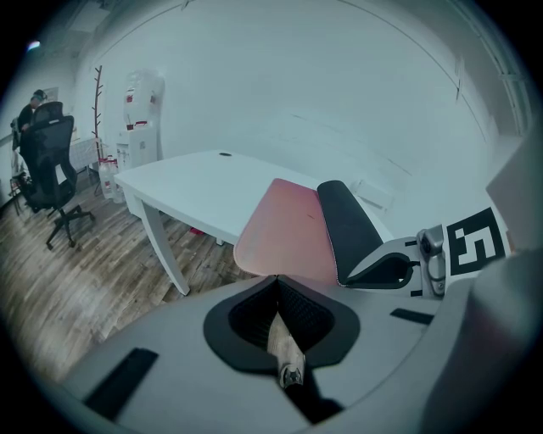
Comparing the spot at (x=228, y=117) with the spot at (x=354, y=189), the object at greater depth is the spot at (x=354, y=189).
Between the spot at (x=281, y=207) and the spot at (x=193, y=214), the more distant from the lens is the spot at (x=281, y=207).
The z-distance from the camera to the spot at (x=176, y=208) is 210 millimeters.
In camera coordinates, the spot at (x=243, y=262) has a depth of 165 millimeters.
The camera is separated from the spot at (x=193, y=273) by 792 millimeters.
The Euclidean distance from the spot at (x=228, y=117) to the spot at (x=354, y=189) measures 1012 millimeters.
